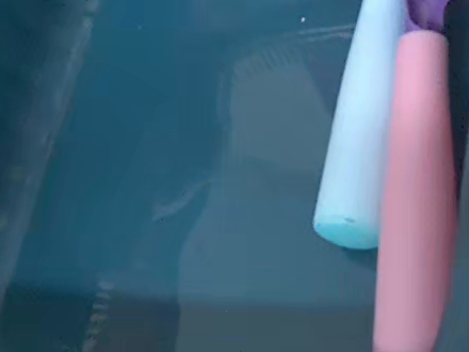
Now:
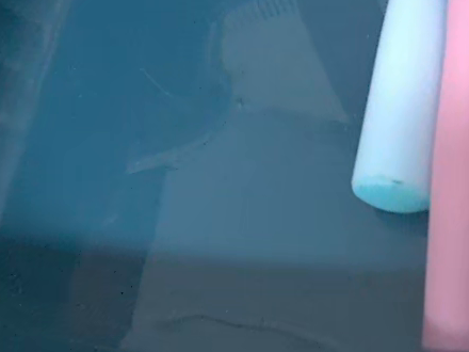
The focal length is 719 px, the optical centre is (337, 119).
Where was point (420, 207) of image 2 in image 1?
[372, 243]
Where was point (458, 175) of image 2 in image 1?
[401, 211]
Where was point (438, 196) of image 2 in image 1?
[385, 232]
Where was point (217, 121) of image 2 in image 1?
[204, 171]
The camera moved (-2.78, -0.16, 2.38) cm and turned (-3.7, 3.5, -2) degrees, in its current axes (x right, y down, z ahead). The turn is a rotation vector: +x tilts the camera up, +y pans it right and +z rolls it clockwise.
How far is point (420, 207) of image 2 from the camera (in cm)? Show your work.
Match in image 1: (372, 243)
Lens distortion: small, but non-square pixels can throw off triangulation
Depth ≈ 21.4 cm
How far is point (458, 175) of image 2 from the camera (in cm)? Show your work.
Match in image 1: (401, 211)
Lens distortion: small, but non-square pixels can throw off triangulation
Depth ≈ 20.0 cm
